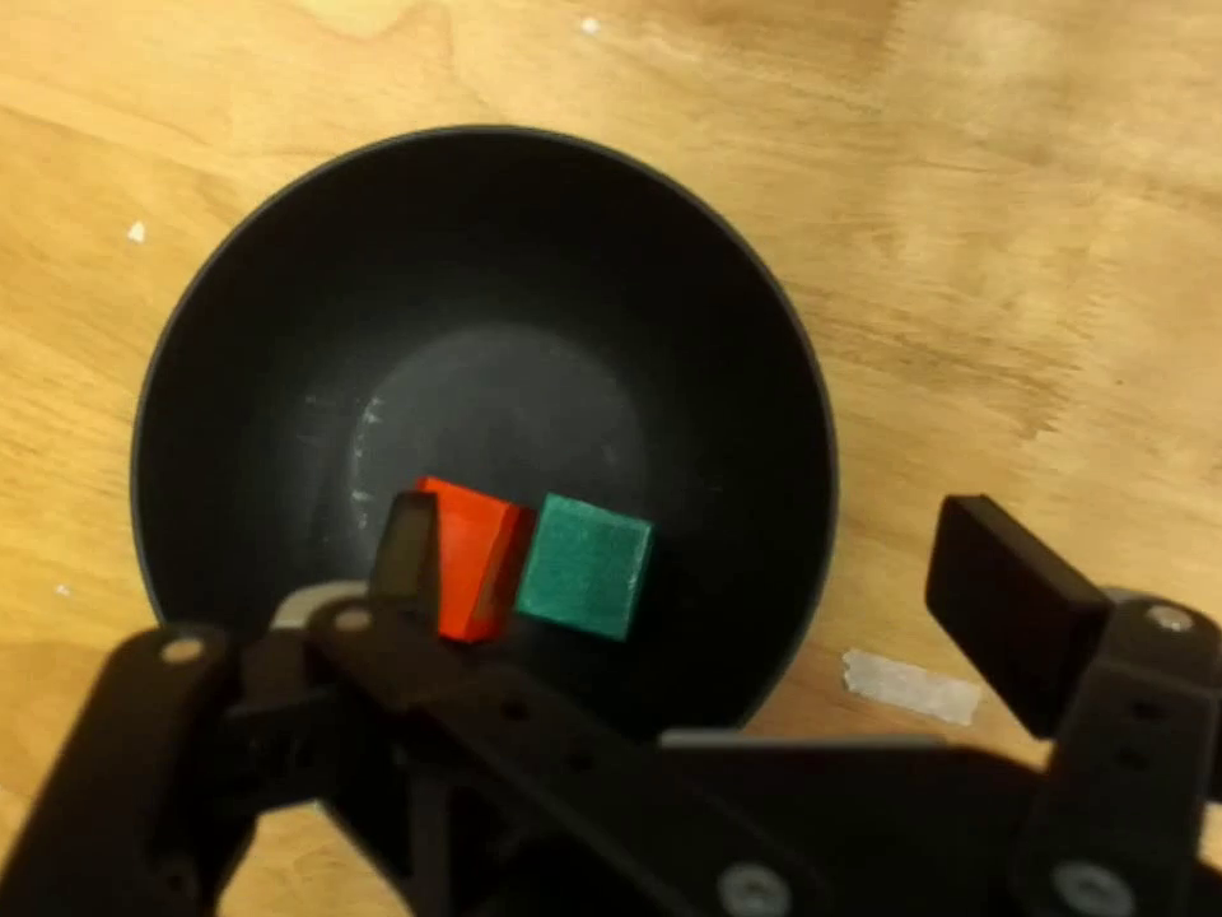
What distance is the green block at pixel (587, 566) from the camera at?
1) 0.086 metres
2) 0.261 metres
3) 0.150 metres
2) 0.261 metres
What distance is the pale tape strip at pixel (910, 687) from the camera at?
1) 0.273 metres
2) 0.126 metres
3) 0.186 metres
1) 0.273 metres
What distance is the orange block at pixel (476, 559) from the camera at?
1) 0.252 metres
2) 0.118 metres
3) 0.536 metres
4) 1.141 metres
1) 0.252 metres
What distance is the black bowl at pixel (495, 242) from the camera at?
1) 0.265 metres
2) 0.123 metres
1) 0.265 metres
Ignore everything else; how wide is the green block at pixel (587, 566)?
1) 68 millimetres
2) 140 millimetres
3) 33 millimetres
3) 33 millimetres
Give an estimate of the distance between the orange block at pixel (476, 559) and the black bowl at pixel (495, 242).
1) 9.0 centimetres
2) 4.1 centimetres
1) 9.0 centimetres
